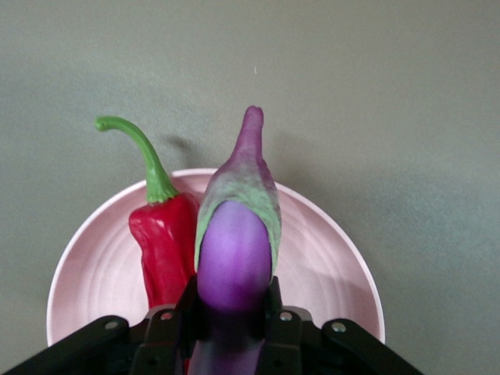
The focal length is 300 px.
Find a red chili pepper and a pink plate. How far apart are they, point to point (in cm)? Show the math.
Red chili pepper: pixel (162, 226), depth ≈ 15.4 cm
Pink plate: pixel (323, 273), depth ≈ 18.5 cm
Difference across the image ≈ 9.5 cm
Depth difference = 18.5 - 15.4 = 3.1 cm
Straight-line distance = sqrt(difference across the image^2 + depth difference^2) = sqrt(9.5^2 + 3.1^2) = 10.0 cm
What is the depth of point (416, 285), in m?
0.193
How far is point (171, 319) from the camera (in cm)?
11.3
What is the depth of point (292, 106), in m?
0.187
